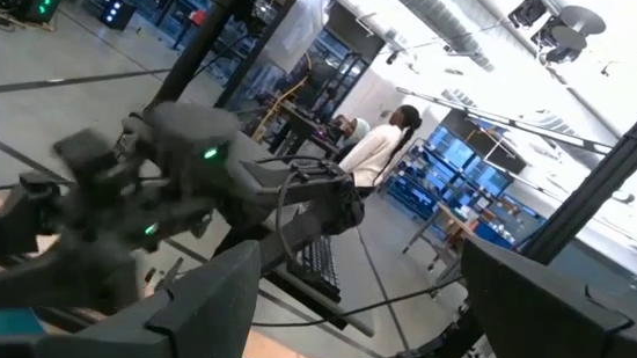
Which would the camera see as farther away: the point at (9, 218) or the point at (418, 224)? point at (418, 224)
At what distance from the camera does the point at (104, 39) appear in meters? Digits only. 4.81
Would the point at (510, 225) be more than 6 m from the camera in this shot? (yes/no) No
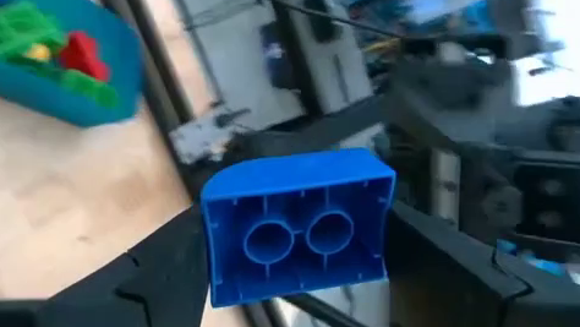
Which would the camera see as farther away: the point at (565, 34) or the point at (262, 201)? point at (565, 34)
At what distance from the camera does the point at (77, 233) appear in meters? Digits only. 0.40
Would the point at (258, 284) be more than 0.07 m from the camera in this shot? (yes/no) Yes
